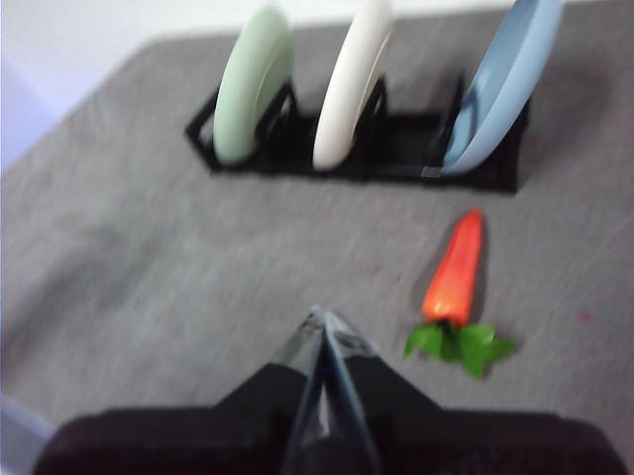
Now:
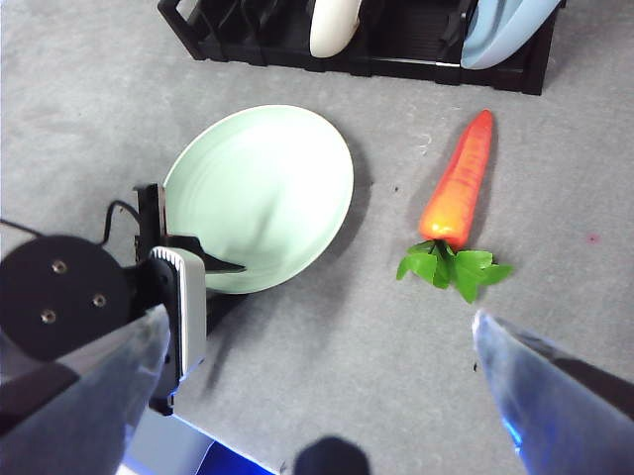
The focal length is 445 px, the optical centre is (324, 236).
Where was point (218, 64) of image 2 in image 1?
[233, 178]
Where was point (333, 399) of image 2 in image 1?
out of view
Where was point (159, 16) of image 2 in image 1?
[184, 142]
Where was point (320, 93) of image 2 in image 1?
[326, 199]
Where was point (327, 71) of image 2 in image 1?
[330, 181]
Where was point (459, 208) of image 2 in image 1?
[458, 290]
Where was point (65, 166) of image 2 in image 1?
[86, 269]
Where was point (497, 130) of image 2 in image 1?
[486, 225]
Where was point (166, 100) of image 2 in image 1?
[186, 209]
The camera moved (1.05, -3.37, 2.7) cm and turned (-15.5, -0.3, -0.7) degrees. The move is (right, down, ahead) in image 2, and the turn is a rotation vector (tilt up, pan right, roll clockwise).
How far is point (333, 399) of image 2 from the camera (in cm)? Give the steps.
Same point in image 1: out of view, so can't triangulate
Depth by eye ≈ 35.3 cm
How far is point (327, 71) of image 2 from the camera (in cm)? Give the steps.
Same point in image 1: (330, 181)
Lens distortion: small
Without the rotation = (330, 181) rotated by (15.5, 0.3, 0.7) degrees = (334, 51)
Shift in y = 51 - 71 = -20 px
Pixels from centre = 51 - 236 = -185 px
Depth = (focal length · move down - pixels from centre · move ahead) / shift = (445 · (-3.37) - (-185) · 2.7) / (-20) = (-1499.65 - (-499.5)) / (-20) = -1000.15 / (-20) = 50.0 cm
